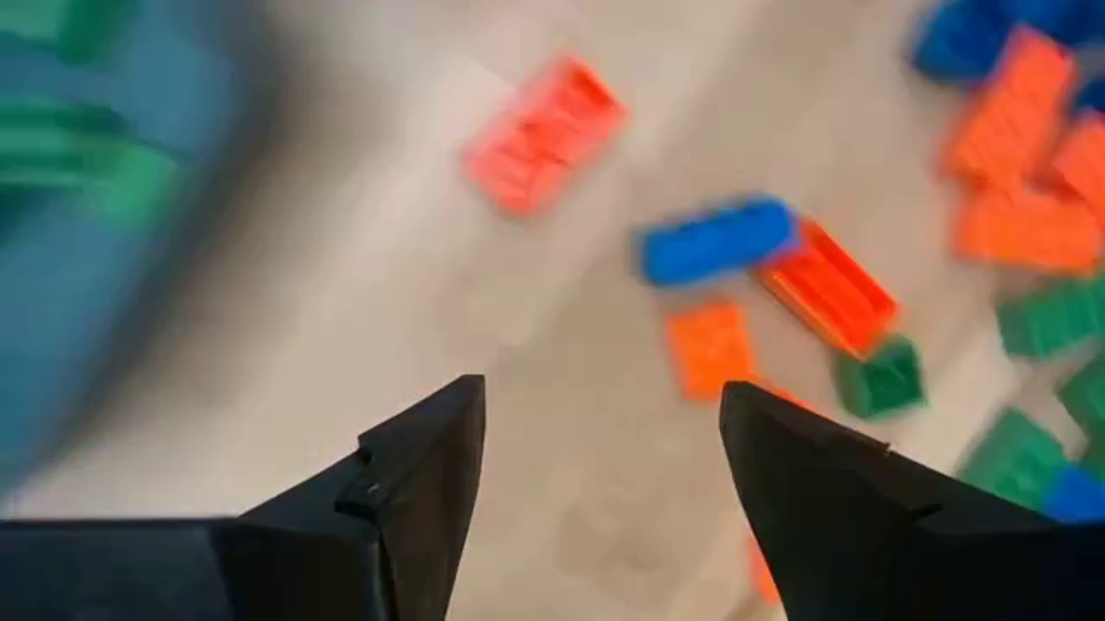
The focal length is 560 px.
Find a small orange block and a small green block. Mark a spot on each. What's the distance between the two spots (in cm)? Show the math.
Small orange block: at (708, 337), depth ~ 25.5 cm
Small green block: at (1054, 318), depth ~ 27.7 cm
Gap across the image ~ 18.0 cm
Depth gap = 27.7 - 25.5 = 2.2 cm
Distance = sqrt(gap across the image**2 + depth gap**2) = sqrt(18.0**2 + 2.2**2) = 18.1 cm
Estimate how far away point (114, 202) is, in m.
0.224
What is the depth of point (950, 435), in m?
0.301
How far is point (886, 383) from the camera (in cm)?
27.3
